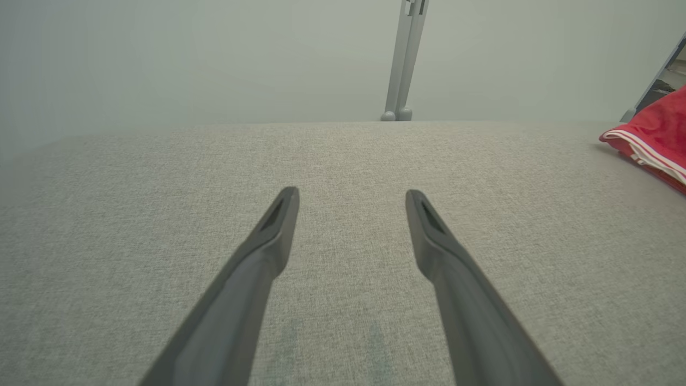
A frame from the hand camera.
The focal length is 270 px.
Input: I need to know which of the spot at (557, 25) and the spot at (274, 264) is farther from the camera.
Output: The spot at (557, 25)
Input: The spot at (396, 78) and the spot at (108, 320): which one is nearer to the camera?
Output: The spot at (108, 320)
Input: Does the spot at (553, 342) sit beyond the 10 inches mark from the camera?
Output: No
Input: which is deeper the spot at (381, 108) or the spot at (294, 306)
Output: The spot at (381, 108)
Input: If I drew a straight line from the spot at (274, 264) to the spot at (294, 306), how long would it be?
Output: ~3.7 inches
